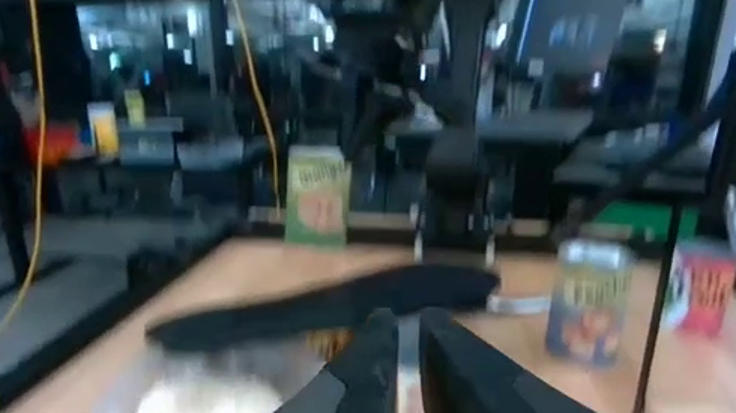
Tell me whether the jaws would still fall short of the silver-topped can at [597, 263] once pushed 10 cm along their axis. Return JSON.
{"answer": true}

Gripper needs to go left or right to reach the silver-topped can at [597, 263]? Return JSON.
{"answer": "right"}

